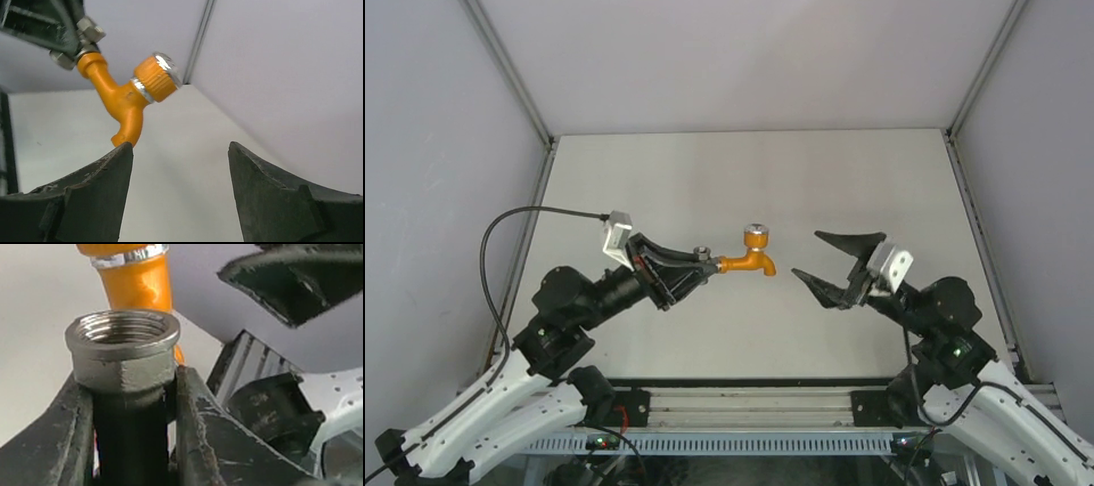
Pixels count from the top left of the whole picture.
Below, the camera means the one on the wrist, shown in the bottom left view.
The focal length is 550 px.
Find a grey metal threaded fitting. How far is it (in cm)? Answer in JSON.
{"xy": [124, 351], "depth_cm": 11.6}
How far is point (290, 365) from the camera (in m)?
0.877
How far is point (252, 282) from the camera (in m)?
0.271
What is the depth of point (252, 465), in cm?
8.3
